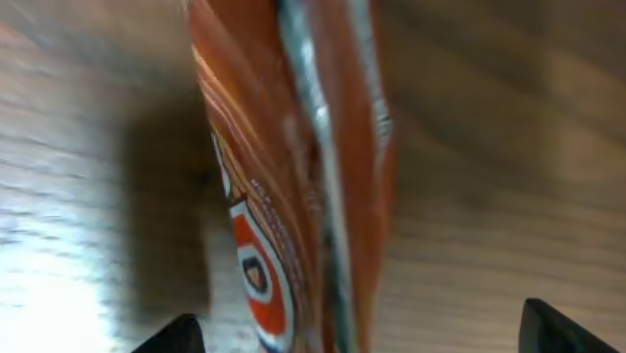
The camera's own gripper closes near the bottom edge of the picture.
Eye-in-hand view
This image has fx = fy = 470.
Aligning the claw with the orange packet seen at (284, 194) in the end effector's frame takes 1.2 cm left and 3.1 cm up.
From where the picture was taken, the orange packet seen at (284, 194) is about 9.0 cm away.
